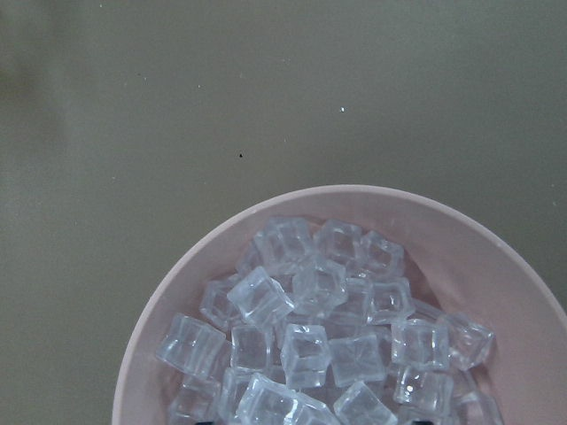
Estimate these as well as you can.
Confirm or deny: the ice at <420, 341> is wider than 4 centimeters. True or false?
=> false
Depth estimate for the ice at <420, 341>, please. Answer in a sentence.
=> The distance between the lens and the ice at <420, 341> is 21.2 centimeters.
